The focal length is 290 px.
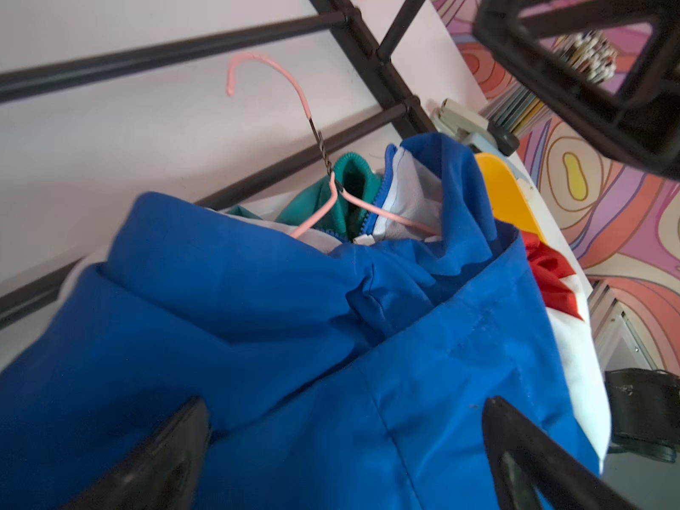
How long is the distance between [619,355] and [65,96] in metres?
0.888

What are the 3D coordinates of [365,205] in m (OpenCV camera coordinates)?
(0.019, -0.034, 0.205)

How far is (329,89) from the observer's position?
41.4 cm

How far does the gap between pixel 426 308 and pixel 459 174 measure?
0.109 meters

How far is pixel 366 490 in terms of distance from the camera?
0.367 feet

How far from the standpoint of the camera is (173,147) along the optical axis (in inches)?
11.84

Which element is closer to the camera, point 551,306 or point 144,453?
point 144,453

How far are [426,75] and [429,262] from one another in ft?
1.555

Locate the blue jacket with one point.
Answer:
(268,318)

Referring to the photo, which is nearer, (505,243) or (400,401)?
(400,401)

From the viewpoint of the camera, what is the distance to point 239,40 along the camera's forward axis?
33.7 centimetres

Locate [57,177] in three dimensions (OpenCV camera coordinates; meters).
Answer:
(-0.250, -0.065, 0.253)

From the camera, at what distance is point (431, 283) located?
181 mm

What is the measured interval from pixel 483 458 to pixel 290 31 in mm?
460

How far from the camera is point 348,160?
0.201 m

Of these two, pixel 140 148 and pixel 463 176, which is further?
pixel 140 148

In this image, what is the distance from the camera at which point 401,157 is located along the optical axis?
9.60 inches

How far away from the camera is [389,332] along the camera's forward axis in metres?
0.148
